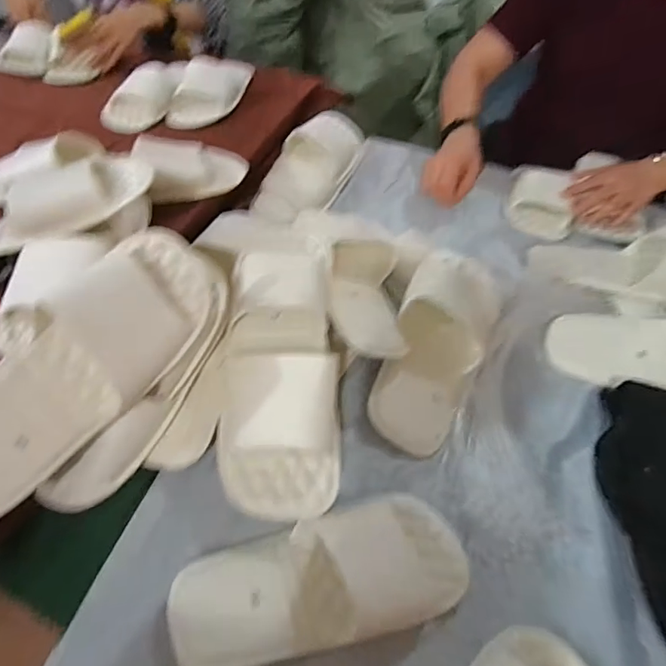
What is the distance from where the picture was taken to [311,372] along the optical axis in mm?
452

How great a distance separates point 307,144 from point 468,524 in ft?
1.933

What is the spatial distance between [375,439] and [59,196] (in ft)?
1.301

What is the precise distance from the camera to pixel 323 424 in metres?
0.455

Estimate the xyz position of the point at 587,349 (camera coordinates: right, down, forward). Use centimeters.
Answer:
(31.3, 1.7, 66.1)

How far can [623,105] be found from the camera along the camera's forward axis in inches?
37.92

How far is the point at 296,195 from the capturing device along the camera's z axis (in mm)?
753

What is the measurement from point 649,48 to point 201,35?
86.1cm

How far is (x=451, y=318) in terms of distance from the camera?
58.5 centimetres

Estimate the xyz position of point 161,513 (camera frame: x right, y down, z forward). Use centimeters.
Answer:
(-15.8, 16.3, 44.8)

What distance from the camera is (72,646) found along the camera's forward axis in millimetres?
377

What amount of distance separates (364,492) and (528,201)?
1.898 feet

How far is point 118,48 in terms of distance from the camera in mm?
849

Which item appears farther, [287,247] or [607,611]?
[287,247]

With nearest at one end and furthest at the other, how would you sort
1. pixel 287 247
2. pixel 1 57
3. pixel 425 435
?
pixel 425 435 < pixel 287 247 < pixel 1 57

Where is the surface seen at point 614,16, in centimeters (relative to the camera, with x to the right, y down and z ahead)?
(50.3, -57.4, 90.7)

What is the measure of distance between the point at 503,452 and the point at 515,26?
948 mm

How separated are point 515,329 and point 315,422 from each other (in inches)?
12.08

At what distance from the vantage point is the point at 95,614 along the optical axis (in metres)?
0.391

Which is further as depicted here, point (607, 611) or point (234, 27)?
point (234, 27)

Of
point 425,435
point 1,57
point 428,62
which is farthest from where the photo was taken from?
point 428,62

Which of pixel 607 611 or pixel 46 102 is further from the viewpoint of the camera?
pixel 46 102

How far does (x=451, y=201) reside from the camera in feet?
2.614
